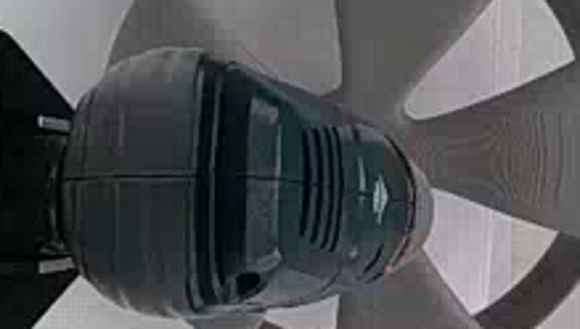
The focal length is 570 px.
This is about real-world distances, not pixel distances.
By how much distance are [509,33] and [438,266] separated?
0.619 metres

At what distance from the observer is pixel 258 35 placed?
14.80 inches

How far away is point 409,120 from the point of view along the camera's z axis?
0.322 metres

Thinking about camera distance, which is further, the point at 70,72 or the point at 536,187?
the point at 70,72

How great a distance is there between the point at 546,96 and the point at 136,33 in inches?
8.55

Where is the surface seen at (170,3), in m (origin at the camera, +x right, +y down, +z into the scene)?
(-0.062, -0.084, 0.306)

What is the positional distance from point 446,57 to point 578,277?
157mm

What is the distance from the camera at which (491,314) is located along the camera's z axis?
340 millimetres

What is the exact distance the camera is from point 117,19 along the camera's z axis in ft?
1.227

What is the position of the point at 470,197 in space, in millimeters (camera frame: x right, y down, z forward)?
(99, 18, 309)

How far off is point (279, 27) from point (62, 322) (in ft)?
0.896

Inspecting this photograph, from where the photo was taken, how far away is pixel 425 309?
32.1 centimetres

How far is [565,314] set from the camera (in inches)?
41.62

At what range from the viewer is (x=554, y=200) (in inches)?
11.61

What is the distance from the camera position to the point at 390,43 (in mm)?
287

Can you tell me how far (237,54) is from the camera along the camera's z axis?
31.3cm

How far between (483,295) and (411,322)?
5.17 inches

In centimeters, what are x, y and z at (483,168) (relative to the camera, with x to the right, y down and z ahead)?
(10.3, 0.2, 30.2)

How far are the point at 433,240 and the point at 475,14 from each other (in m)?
0.189
